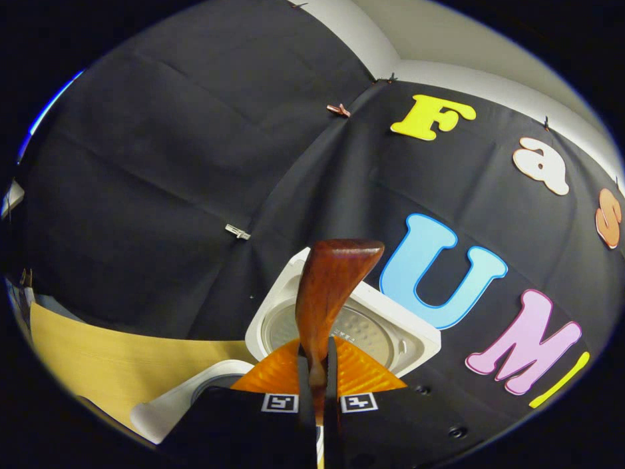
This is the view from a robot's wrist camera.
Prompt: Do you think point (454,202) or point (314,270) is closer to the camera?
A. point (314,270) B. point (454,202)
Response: A.

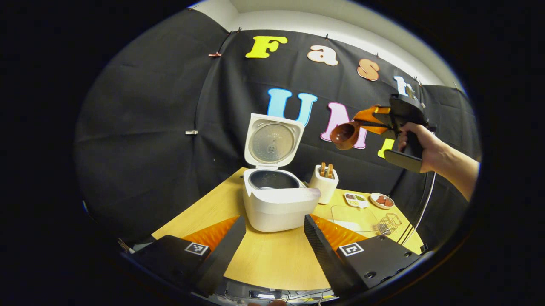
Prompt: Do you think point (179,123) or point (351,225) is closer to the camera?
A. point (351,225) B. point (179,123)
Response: A.

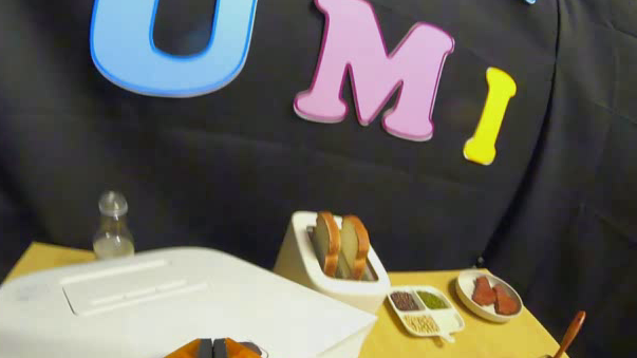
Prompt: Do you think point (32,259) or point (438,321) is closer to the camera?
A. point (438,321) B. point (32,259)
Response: B.

